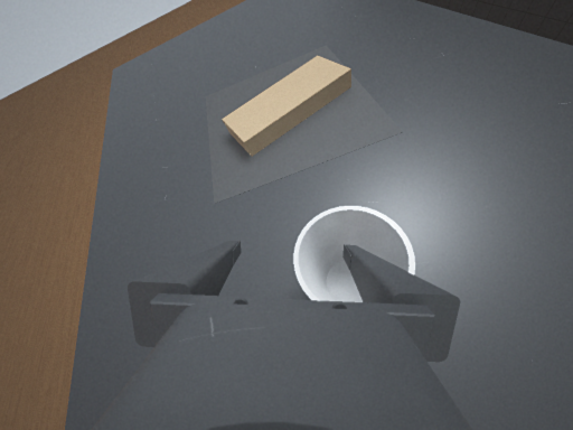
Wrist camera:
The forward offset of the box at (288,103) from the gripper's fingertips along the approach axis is 205 mm.
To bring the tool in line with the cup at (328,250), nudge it right.
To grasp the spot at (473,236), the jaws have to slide right.
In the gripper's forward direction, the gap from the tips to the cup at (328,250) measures 35 mm.
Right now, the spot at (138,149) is 425 mm from the gripper tips.
